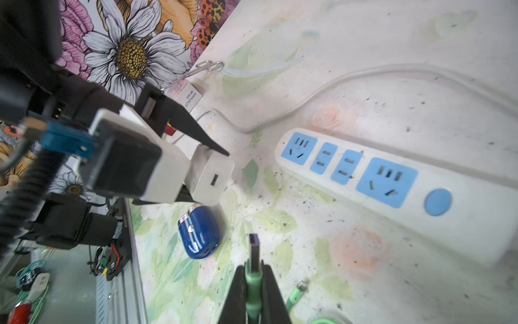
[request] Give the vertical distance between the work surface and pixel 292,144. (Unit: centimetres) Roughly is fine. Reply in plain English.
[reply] Its height is 3 cm.
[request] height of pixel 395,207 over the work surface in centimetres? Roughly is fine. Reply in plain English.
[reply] It's 3 cm up.
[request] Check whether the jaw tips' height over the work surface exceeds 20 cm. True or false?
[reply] False
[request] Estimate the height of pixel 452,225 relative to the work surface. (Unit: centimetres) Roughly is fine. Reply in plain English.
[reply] Its height is 3 cm.
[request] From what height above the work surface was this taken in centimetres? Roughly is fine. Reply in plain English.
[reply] The camera is at 21 cm.
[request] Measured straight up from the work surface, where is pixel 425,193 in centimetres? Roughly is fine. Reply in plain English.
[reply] Its height is 3 cm.
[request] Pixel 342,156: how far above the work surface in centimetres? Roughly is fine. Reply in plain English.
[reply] It's 3 cm up.
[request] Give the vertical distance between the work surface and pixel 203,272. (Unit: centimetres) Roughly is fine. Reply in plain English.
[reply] Its height is 0 cm.
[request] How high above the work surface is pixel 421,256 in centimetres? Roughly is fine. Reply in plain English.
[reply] Its height is 0 cm.
